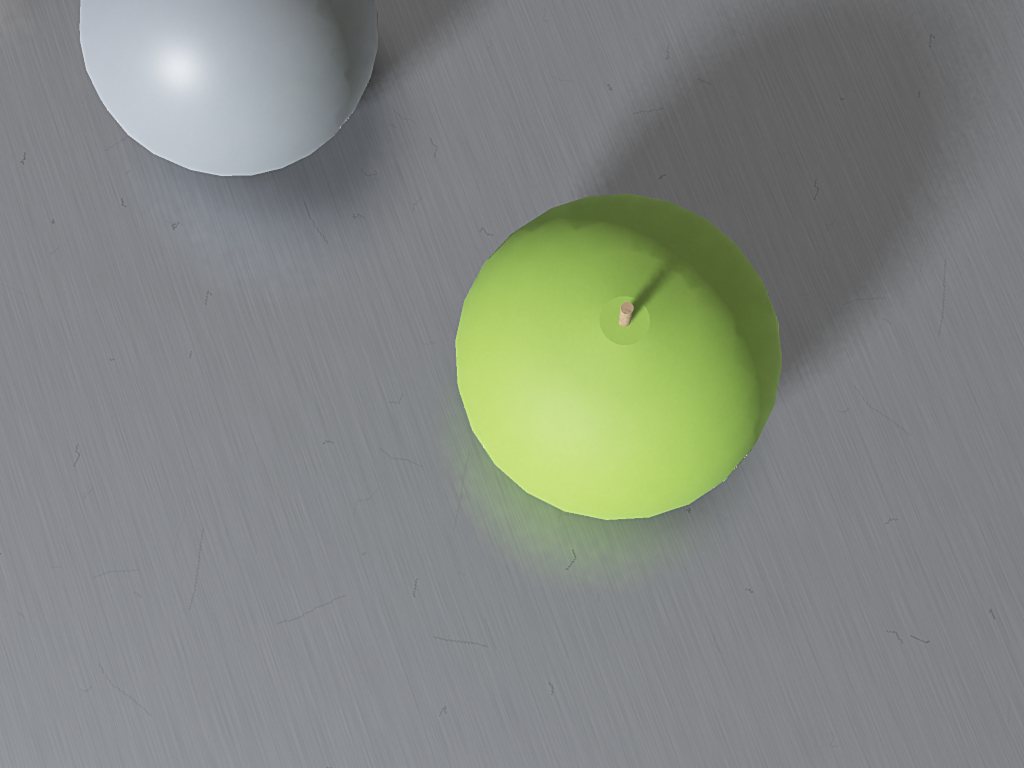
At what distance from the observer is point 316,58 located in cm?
39.6

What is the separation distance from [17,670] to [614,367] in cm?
15.9

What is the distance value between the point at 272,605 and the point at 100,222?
0.10 metres

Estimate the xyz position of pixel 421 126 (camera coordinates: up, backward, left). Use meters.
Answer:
(0.062, -0.448, 0.022)

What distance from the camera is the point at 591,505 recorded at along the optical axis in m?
0.39

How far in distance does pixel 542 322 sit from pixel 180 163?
97 millimetres

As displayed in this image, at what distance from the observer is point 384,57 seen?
45.2 cm

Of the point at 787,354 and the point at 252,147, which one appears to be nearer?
the point at 252,147

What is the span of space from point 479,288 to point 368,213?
0.208 ft

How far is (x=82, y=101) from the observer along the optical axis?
1.479ft

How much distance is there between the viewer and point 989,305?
1.435ft

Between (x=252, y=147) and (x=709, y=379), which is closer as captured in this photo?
(x=709, y=379)

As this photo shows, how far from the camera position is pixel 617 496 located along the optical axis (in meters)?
0.38

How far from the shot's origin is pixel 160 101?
39.5 cm

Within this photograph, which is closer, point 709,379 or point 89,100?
point 709,379

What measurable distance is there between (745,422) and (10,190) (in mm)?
189

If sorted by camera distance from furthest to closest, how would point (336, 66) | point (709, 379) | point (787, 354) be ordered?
point (787, 354), point (336, 66), point (709, 379)

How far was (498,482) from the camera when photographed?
430mm

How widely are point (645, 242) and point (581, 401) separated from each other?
3.6 cm

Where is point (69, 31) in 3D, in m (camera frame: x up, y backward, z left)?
(0.087, -0.455, 0.109)

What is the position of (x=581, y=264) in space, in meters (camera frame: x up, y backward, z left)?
(0.024, -0.376, -0.014)

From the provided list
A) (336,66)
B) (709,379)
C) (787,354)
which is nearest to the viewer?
(709,379)

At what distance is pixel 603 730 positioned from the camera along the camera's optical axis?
418 millimetres
